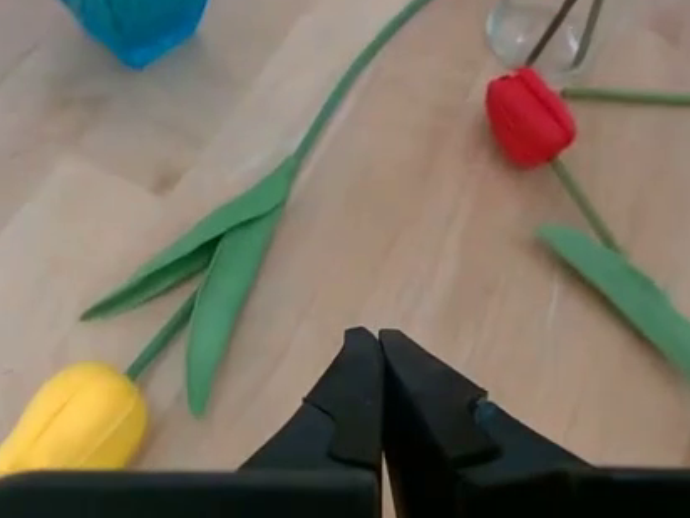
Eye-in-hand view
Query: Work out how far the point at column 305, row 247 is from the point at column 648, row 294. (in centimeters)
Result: 14.9 cm
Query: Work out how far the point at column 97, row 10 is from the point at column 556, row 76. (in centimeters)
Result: 22.3 cm
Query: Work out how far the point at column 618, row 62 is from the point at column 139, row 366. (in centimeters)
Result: 28.7 cm
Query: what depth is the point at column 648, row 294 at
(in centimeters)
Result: 23.7 cm
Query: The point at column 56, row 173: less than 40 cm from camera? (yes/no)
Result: Yes
